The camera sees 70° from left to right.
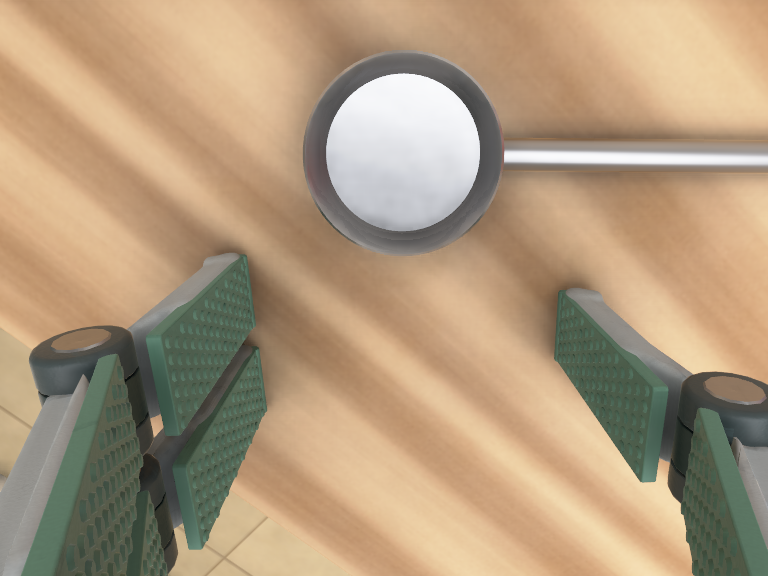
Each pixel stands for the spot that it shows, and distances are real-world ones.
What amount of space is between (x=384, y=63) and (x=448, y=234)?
0.050 m

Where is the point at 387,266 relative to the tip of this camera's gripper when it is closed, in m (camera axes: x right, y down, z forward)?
(-0.006, -0.028, 0.010)

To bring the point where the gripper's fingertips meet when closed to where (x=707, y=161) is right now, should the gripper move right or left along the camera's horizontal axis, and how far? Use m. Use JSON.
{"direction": "right", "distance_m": 0.089}

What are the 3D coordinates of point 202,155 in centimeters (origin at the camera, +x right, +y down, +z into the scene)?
(-5.8, -4.2, 17.3)

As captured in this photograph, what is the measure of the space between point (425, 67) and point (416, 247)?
50 millimetres

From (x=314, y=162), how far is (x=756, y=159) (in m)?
0.131

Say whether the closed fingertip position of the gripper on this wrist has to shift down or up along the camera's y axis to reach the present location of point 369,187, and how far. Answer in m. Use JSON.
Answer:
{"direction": "up", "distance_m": 0.051}

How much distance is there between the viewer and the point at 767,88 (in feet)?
0.540

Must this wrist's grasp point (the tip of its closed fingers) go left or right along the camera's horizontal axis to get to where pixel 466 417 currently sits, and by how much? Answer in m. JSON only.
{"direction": "right", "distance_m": 0.023}

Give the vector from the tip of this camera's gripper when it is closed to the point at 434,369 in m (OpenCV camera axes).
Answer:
(0.011, 0.009, 0.022)

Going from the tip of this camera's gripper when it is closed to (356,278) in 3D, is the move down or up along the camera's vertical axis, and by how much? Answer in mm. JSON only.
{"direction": "up", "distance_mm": 24}

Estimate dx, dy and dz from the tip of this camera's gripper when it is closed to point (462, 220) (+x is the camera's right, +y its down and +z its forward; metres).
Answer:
(0.016, -0.041, -0.014)

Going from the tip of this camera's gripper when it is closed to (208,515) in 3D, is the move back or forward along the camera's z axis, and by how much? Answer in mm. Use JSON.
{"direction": "back", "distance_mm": 31}

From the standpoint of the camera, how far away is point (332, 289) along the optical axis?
0.188 m

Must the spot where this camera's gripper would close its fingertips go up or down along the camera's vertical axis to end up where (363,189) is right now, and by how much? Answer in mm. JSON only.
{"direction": "up", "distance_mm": 50}

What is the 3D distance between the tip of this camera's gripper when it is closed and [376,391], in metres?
0.033

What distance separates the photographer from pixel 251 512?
1160mm

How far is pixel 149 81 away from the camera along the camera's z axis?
0.167 m

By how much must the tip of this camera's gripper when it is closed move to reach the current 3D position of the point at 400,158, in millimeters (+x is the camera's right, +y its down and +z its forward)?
(-2, -59, -14)

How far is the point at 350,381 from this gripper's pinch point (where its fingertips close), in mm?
34
